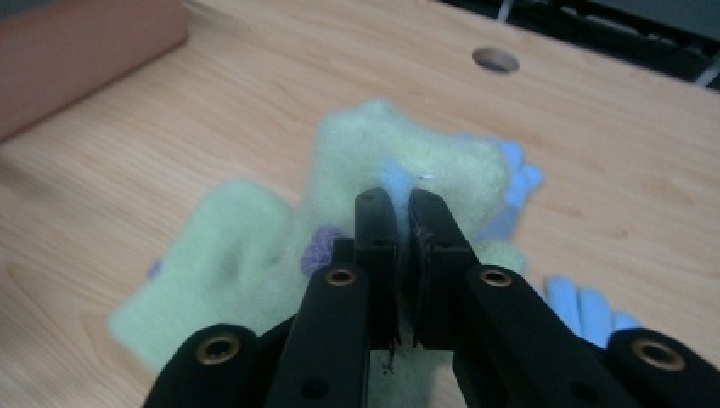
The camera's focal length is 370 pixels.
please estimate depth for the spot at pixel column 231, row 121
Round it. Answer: 12 inches
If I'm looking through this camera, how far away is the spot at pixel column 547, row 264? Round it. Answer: 10 inches
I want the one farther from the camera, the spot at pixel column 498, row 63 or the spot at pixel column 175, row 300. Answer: the spot at pixel column 498, row 63
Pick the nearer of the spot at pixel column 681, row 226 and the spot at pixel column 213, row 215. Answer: the spot at pixel column 213, row 215
